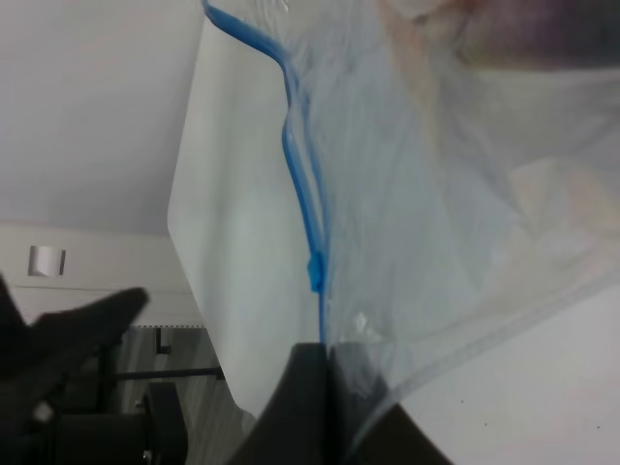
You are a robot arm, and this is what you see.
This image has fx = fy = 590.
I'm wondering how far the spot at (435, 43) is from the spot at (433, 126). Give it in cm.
roughly 4.2 cm

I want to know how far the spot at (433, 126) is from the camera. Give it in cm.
roughly 28.9 cm

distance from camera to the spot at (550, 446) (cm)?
roughly 22.0 cm

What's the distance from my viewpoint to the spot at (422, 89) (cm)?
roughly 29.7 cm

